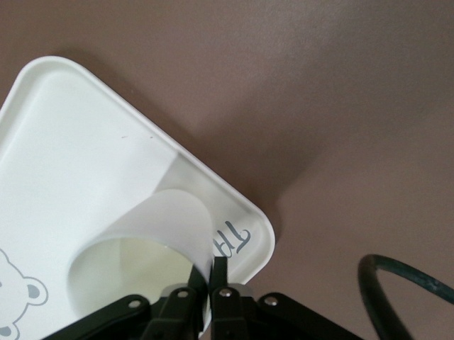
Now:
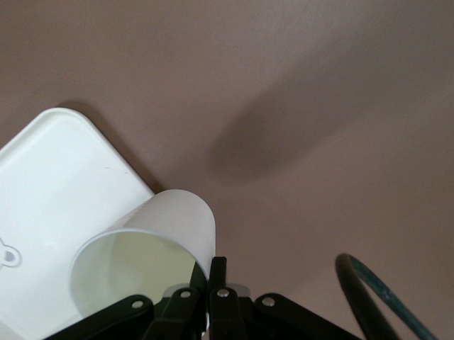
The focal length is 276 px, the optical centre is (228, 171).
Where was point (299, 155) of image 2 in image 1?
[409, 39]
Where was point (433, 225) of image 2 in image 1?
out of view
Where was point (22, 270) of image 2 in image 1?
[51, 306]
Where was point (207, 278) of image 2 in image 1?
on the gripper
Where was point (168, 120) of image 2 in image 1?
[194, 41]
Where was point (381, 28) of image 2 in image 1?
out of view
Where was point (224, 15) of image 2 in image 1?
out of view
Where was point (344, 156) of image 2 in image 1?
out of view
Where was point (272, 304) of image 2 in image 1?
on the gripper
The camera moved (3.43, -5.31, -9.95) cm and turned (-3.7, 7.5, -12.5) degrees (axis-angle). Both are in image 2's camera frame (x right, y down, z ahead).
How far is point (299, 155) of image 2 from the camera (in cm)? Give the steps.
Same point in image 1: (409, 39)
Lens distortion: small
With the camera's turn undone = (409, 39) rotated by (3.7, -7.5, 12.5) degrees = (390, 65)
Shift in x = 390 − 299 = 91 px
Pixels from centre = 390 − 228 = 162 px
Depth = (focal length × move right − pixels from centre × move ahead) ÷ shift = (276 × 3.43 − 162 × (-9.95)) ÷ 91 = (946.68 − (-1611.9)) ÷ 91 = 2558.58 ÷ 91 = 28.1 cm
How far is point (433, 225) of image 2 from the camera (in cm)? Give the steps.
Same point in image 1: out of view, so can't triangulate
Depth by eye ≈ 29.8 cm
